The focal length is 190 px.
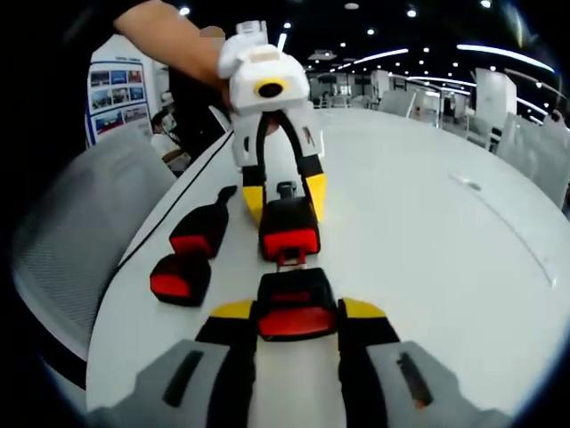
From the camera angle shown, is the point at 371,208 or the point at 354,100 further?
the point at 354,100

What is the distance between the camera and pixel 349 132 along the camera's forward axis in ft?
1.88

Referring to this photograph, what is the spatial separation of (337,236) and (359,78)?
6527 mm

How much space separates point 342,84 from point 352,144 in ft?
19.54

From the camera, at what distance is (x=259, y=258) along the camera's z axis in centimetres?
17.4

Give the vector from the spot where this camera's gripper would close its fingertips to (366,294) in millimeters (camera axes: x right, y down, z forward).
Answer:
(54, -3, 5)

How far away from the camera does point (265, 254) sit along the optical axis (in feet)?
0.53

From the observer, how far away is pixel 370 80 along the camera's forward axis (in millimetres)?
4450

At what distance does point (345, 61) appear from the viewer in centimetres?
421.0

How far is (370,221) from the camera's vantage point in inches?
7.86

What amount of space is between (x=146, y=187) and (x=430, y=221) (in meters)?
0.49

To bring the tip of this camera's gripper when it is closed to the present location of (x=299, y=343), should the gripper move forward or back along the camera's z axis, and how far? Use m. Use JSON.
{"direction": "back", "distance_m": 0.019}

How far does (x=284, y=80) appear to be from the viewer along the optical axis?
12.1 centimetres

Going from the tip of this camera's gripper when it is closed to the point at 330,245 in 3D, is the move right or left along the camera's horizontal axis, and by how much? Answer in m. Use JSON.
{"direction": "right", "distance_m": 0.033}

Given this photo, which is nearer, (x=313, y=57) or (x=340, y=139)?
(x=340, y=139)

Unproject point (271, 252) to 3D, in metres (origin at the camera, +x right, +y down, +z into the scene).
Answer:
(-0.018, 0.029, 0.159)

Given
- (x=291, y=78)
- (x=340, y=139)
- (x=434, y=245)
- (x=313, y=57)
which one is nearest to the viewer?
(x=291, y=78)

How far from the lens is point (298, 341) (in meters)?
0.11

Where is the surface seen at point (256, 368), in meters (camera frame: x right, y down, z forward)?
(-0.023, 0.097, 0.092)

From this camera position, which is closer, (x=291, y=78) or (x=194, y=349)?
(x=194, y=349)

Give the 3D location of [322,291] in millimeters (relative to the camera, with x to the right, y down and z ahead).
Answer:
(19, 44, 108)

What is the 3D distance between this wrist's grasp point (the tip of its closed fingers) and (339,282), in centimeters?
4.0

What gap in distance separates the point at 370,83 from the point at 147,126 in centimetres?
608.5

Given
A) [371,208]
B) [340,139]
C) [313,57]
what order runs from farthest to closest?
1. [313,57]
2. [340,139]
3. [371,208]

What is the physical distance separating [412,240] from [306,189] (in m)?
0.13

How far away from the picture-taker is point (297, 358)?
9.7cm

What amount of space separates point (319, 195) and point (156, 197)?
13.39 inches
